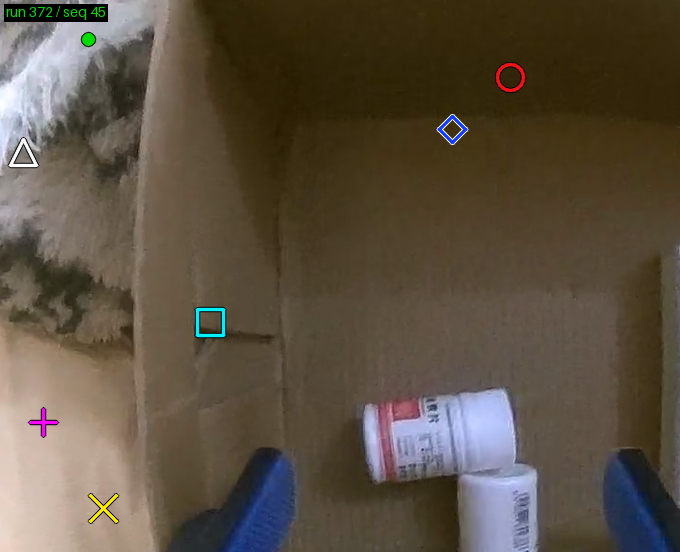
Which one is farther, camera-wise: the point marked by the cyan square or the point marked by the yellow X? the point marked by the yellow X
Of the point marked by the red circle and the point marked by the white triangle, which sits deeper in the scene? the point marked by the white triangle
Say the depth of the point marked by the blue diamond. 20.4 cm
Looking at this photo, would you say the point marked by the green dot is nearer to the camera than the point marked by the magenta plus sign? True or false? true
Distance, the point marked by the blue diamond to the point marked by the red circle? 3.9 cm
